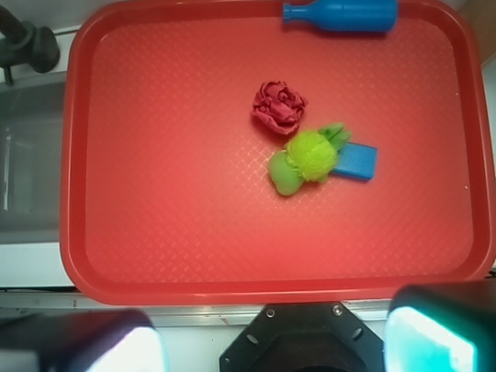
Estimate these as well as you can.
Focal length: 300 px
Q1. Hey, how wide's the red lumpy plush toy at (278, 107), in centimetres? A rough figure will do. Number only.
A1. 5

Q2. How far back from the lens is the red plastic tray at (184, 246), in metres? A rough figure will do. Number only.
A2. 0.29

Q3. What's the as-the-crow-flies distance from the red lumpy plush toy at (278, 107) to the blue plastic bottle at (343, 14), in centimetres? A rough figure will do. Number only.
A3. 12

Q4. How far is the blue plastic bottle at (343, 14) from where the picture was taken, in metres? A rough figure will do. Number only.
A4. 0.28

